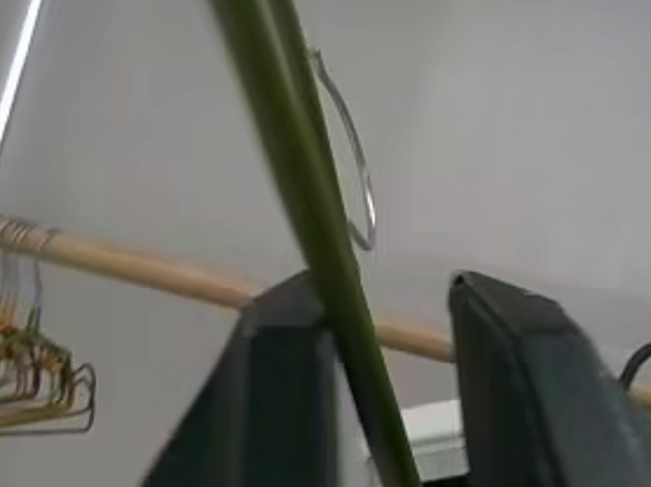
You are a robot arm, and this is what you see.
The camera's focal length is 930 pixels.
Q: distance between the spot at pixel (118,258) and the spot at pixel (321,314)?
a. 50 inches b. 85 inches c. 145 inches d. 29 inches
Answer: d
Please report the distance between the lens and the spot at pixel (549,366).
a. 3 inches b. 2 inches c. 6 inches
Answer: a
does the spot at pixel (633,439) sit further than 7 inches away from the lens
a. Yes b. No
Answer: b
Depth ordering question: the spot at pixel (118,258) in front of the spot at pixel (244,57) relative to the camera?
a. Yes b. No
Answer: b
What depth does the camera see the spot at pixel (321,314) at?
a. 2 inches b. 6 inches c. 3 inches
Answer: c
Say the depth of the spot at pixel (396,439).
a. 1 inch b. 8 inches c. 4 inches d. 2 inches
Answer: c
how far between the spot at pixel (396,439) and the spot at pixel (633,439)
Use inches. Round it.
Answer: 1 inch
